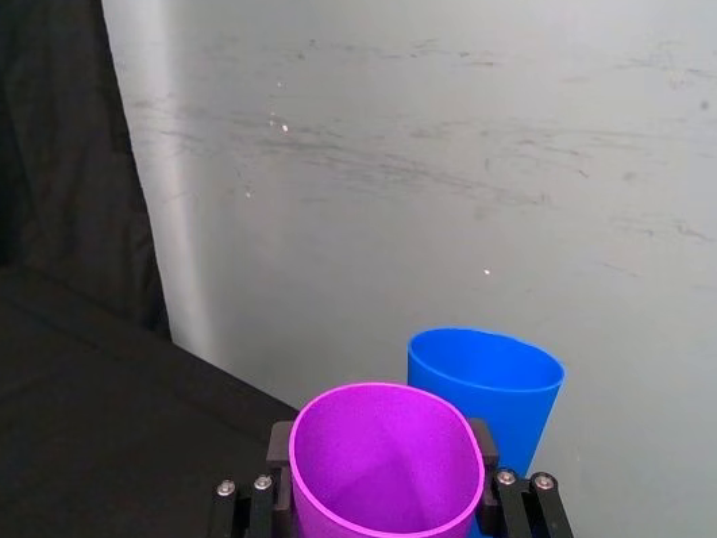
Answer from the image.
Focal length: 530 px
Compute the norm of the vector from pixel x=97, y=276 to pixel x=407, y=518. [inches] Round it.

33 inches

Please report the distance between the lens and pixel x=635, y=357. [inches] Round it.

23 inches

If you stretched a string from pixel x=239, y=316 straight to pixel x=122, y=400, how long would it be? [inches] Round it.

20 inches

